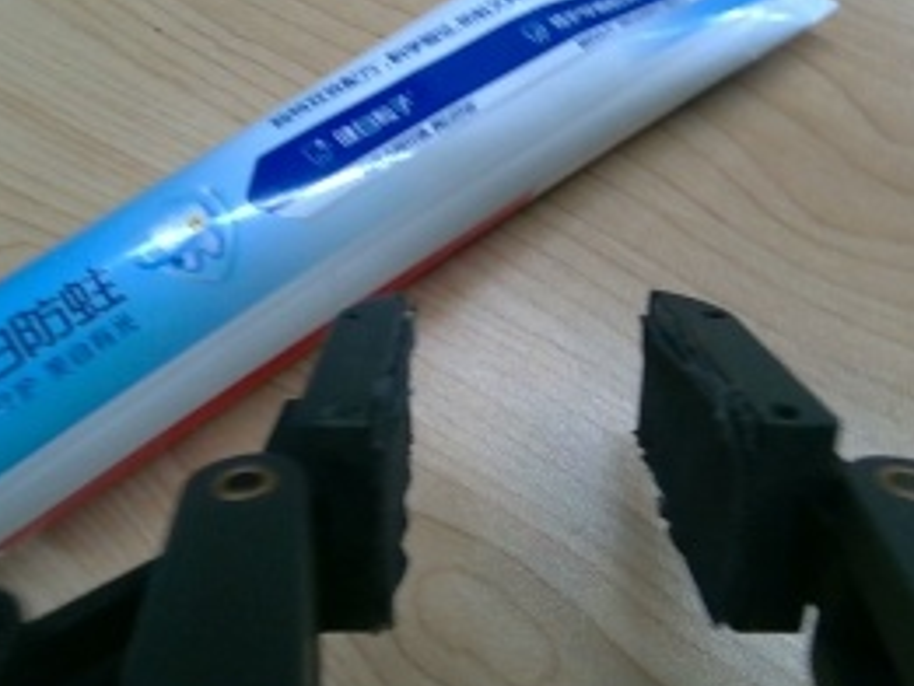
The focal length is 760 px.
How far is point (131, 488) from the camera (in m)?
0.140
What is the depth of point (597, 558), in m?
0.125
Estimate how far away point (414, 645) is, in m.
0.123
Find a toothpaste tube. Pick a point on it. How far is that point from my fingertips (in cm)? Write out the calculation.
Where the fingertips would meet: at (521, 355), depth: about 11.2 cm
Toothpaste tube: at (33, 393), depth: about 11.5 cm
Ahead = object depth - fingertip depth = 11.5 - 11.2 = 0.3 cm
Right of the fingertips: about -7.4 cm
Down from the fingertips: about 0.6 cm
Straight-line distance = sqrt(ahead^2 + right^2 + down^2) = sqrt(0.3^2 + (-7.4)^2 + 0.6^2) = 7.4 cm
